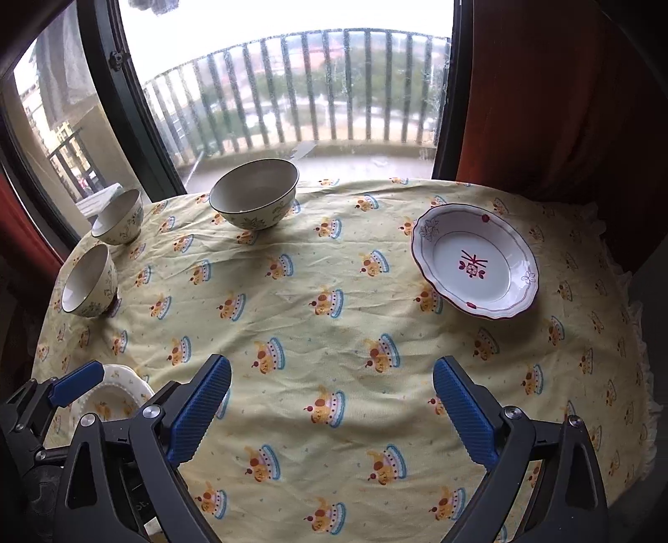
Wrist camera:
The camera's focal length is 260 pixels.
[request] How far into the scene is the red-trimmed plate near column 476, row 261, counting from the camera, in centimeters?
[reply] The camera is separated from the red-trimmed plate near column 476, row 261 by 30 cm.
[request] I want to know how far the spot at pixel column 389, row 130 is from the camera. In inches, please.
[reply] Along the camera's viewing axis, the spot at pixel column 389, row 130 is 20 in out.
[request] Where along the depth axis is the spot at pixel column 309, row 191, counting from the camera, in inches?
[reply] The depth of the spot at pixel column 309, row 191 is 15 in.
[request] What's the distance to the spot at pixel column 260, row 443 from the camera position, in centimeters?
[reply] The spot at pixel column 260, row 443 has a depth from the camera of 21 cm.
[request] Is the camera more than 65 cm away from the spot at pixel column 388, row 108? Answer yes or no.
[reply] No.
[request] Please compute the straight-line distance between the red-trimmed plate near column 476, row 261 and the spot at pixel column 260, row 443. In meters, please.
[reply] In the real scene, the red-trimmed plate near column 476, row 261 and the spot at pixel column 260, row 443 are separated by 0.33 m, point to point.
